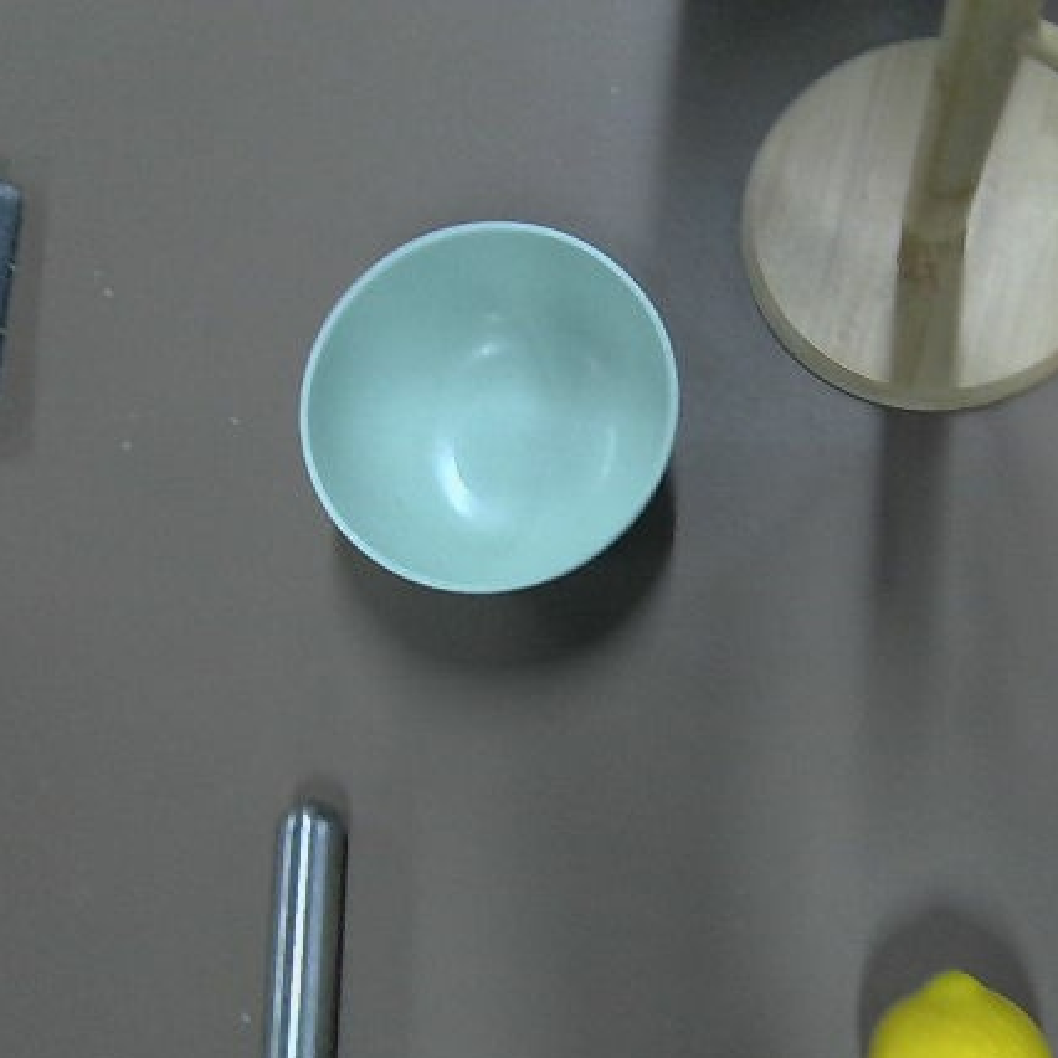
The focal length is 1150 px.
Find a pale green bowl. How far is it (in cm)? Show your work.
Position in the image: (490, 373)
Opposite edges: (301, 407), (676, 407)
Span in pixels = 676 − 301 = 375 px
True span ≈ 13.4 cm
Distance = focal length × true span ÷ span in pixels = 1150 × 13.4 ÷ 375 = 41.1 cm
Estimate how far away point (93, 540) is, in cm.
46.8
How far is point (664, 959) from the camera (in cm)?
42.3
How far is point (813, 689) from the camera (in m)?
0.432
